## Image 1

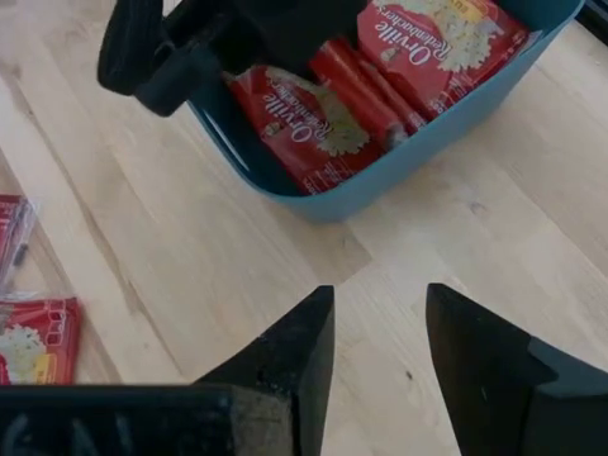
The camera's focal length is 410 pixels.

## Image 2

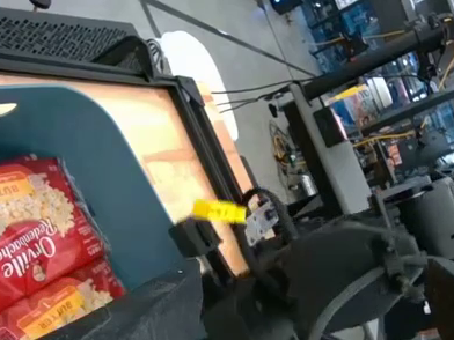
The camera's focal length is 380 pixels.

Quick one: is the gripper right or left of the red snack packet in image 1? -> right
